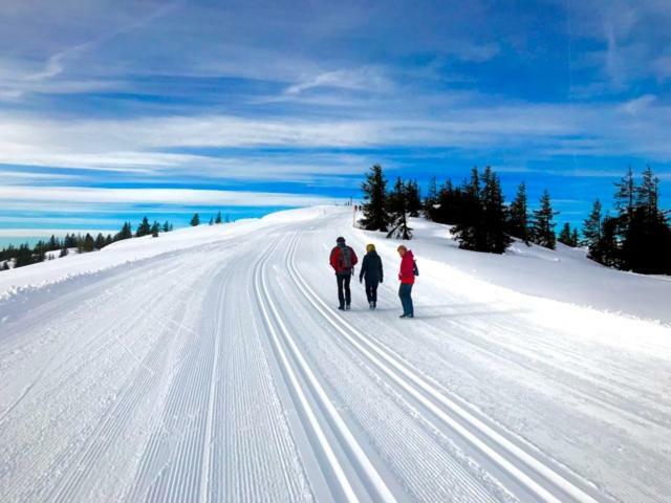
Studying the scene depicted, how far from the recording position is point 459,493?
2988 millimetres

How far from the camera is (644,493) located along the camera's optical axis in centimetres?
296

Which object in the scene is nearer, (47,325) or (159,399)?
(159,399)

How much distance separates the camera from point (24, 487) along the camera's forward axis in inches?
120

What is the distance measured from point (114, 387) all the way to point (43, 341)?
310 cm

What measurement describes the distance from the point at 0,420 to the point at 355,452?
3.76 m

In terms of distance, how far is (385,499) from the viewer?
9.57 ft

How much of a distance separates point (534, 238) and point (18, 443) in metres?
73.4

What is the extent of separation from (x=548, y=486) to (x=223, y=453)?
2.69 metres

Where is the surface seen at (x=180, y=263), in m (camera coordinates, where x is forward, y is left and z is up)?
(19.42, 7.68, -0.60)

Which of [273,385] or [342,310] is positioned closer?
[273,385]

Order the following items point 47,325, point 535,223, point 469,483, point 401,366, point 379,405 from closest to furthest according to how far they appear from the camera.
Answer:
point 469,483
point 379,405
point 401,366
point 47,325
point 535,223

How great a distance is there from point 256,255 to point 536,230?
5692 centimetres

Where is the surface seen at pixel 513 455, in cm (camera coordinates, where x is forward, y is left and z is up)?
(346, -157, -180)

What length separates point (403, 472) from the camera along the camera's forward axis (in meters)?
3.24

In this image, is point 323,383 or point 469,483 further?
point 323,383

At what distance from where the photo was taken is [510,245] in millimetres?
44094

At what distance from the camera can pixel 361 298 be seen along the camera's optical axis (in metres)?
11.8

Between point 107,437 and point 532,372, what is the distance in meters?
5.31

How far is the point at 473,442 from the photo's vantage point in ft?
12.1

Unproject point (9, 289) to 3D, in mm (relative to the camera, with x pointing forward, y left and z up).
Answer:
(12078, 10055, -1182)

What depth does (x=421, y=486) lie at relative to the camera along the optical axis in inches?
120

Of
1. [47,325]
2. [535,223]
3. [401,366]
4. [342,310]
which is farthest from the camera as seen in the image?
[535,223]
